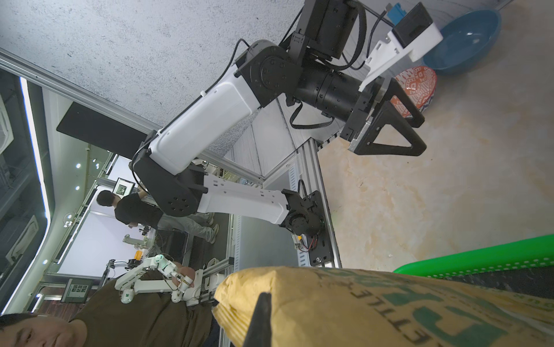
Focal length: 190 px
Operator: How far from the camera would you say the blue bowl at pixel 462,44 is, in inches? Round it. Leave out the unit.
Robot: 16
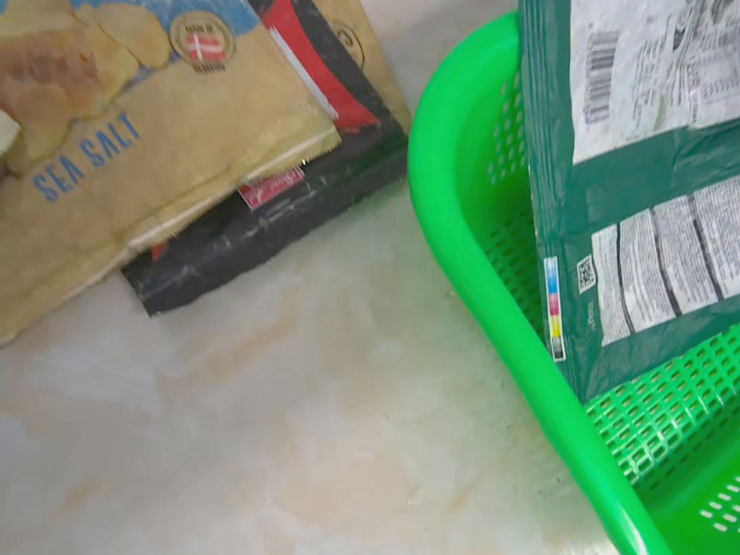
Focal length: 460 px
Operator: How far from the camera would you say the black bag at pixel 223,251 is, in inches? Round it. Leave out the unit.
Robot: 10
